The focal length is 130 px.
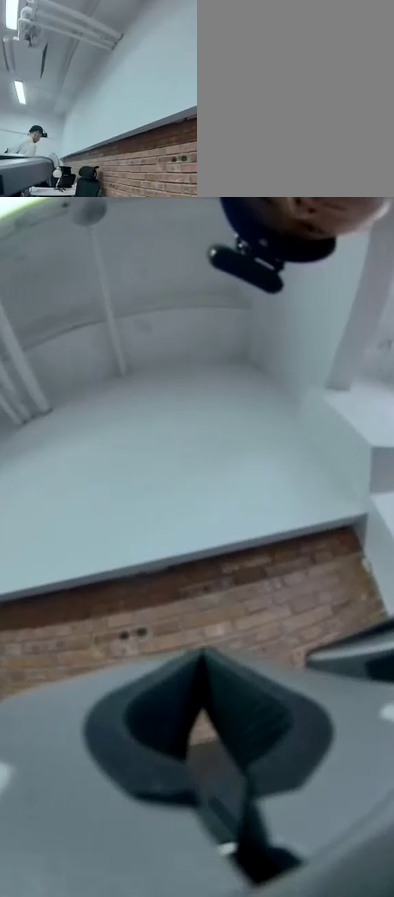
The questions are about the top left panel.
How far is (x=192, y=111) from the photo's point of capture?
528 mm

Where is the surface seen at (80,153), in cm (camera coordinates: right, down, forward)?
(-39.4, 105.5, 240.1)

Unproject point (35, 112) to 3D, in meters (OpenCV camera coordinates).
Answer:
(-2.190, 0.406, 4.464)

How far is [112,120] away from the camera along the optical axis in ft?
3.959

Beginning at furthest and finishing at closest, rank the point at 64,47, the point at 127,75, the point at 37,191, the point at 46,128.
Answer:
the point at 46,128, the point at 64,47, the point at 37,191, the point at 127,75

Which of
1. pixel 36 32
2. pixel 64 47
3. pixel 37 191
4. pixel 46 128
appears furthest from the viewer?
pixel 46 128

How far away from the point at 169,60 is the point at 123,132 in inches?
24.10

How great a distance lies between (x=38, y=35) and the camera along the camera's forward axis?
2.173 m

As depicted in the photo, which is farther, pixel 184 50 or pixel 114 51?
pixel 114 51

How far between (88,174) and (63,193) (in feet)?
2.126

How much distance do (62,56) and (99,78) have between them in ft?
3.780

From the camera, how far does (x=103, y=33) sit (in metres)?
1.789

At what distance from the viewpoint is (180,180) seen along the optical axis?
0.503 m

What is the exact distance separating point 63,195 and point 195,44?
7.025 feet

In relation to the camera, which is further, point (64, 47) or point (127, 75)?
point (64, 47)

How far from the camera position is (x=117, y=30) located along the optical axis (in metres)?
1.980

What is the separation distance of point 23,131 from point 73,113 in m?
2.082

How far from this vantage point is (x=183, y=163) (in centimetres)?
53.8

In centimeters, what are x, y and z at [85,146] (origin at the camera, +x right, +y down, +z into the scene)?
(-20.7, 66.3, 177.5)

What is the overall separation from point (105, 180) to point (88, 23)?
1.891 m

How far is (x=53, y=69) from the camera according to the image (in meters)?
3.055

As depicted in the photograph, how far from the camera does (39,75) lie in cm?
266.5

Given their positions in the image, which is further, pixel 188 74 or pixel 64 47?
pixel 64 47
